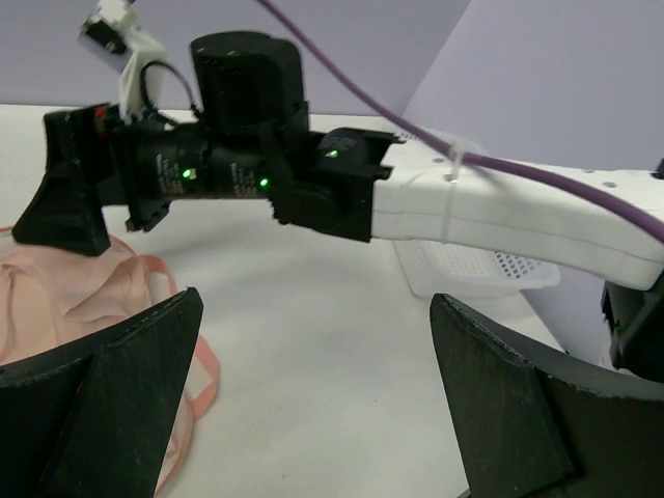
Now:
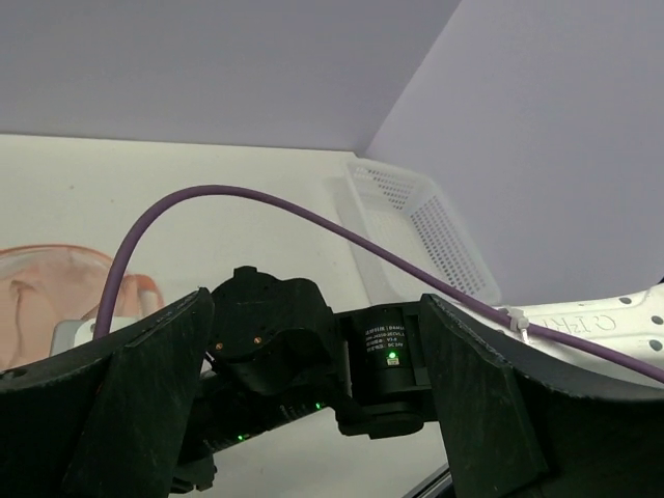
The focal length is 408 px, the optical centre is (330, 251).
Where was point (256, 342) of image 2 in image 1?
moved
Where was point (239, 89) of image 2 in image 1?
hidden
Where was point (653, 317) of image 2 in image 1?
moved
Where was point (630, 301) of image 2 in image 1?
moved
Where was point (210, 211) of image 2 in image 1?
hidden
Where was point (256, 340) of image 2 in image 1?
moved
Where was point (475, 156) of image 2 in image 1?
[526, 112]
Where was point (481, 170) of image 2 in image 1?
[533, 129]
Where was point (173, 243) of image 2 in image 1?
[186, 219]
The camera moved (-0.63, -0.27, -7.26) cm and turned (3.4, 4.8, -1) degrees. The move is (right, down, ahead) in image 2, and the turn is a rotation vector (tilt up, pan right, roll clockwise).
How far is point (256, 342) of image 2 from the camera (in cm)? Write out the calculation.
Match in image 1: it moved, so can't triangulate
Estimated depth ≈ 21.3 cm
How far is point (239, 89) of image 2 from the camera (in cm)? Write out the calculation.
Match in image 1: hidden, so can't triangulate
Estimated depth ≈ 74.5 cm
